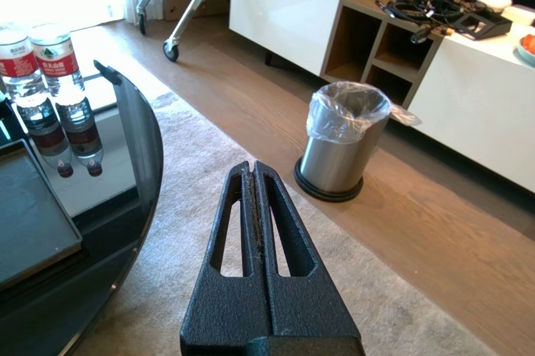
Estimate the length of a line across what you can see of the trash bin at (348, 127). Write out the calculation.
Real size ≈ 36.9 cm
Edge pixels: (298, 185), (381, 91)
Size in the image = √((381 - 298)² + (185 - 91)²) = 125 px
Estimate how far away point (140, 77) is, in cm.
156.9
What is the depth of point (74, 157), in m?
0.537
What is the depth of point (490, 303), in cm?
87.8
